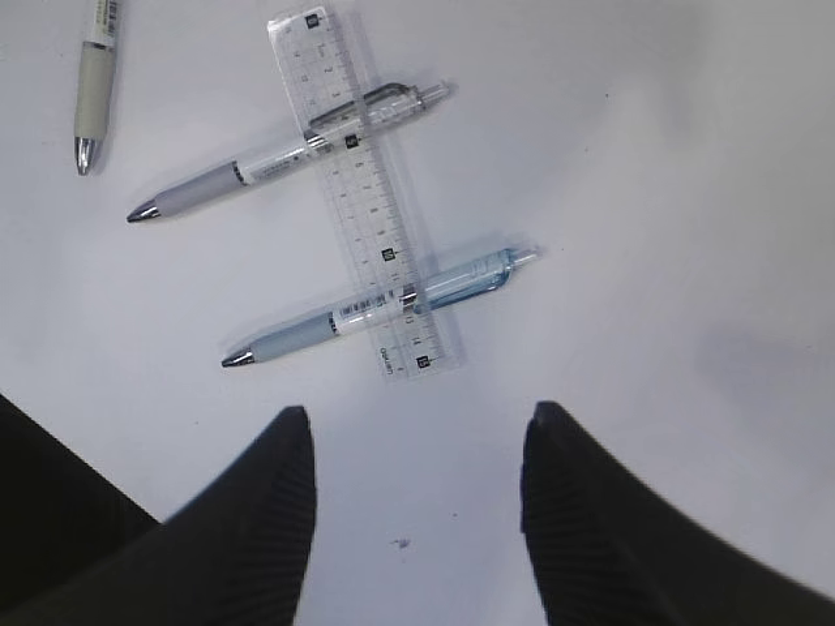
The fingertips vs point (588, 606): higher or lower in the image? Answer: In the image, the fingertips appear higher than point (588, 606).
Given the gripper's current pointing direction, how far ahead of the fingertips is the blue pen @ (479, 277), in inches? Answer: Close to 6.1 in.
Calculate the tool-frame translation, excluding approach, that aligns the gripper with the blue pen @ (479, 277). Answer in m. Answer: It's 0.031 m right and 0.037 m down in the gripper's frame.
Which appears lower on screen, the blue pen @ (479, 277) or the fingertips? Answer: The fingertips are lower in the photo.
